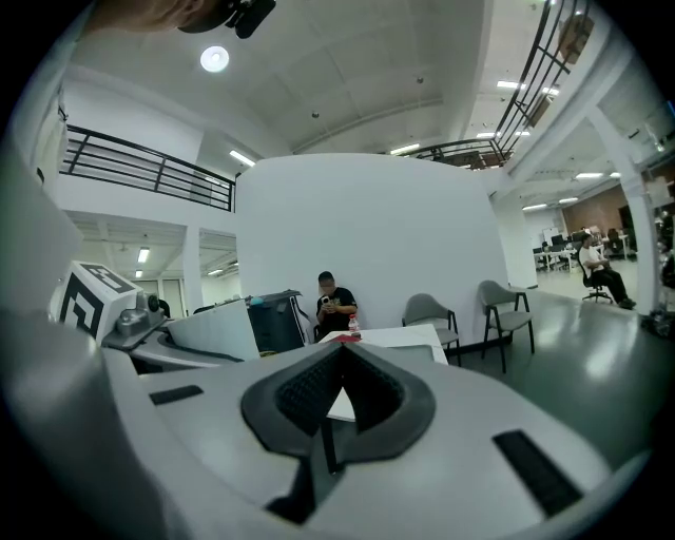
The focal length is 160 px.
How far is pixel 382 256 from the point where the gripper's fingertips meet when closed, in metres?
1.769

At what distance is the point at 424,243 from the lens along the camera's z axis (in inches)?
64.38

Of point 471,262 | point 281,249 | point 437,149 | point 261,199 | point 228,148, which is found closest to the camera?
point 471,262

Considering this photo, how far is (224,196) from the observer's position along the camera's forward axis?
300.7 centimetres

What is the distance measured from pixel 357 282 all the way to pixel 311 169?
1800mm

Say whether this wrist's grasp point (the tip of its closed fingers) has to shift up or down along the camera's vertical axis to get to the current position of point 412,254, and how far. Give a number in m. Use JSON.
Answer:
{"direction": "up", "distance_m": 0.195}

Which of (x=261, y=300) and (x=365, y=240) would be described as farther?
(x=365, y=240)

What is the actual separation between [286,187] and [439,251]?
2369 millimetres

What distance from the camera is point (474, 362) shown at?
1.242 m

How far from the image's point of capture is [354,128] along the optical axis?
4453mm

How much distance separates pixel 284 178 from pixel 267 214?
660mm

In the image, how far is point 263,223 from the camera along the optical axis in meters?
2.493

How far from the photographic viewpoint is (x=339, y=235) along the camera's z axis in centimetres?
198.9

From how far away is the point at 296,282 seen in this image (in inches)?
87.01

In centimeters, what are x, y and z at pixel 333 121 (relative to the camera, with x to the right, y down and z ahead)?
(-24.9, -504.8, 437.3)

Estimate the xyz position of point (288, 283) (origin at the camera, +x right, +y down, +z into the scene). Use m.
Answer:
(-0.772, 0.233, 2.268)

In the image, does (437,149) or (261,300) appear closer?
(261,300)

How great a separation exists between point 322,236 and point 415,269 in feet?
4.008

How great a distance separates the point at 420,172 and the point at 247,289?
3.221 metres

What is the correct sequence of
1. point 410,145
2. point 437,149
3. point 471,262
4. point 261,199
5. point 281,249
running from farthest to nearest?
point 410,145, point 437,149, point 261,199, point 281,249, point 471,262

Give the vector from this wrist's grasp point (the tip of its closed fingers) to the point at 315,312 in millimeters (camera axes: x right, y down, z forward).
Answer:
(-334, 563, 1994)

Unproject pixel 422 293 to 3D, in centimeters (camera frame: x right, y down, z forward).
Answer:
(90.0, 29.2, 163.7)

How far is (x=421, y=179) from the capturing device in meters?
1.631

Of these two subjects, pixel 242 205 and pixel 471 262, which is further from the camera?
pixel 242 205

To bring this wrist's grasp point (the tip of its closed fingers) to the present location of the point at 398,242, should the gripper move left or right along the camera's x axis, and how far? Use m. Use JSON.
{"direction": "right", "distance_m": 0.656}

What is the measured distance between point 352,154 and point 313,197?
82.3 cm

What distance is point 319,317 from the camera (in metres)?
1.766
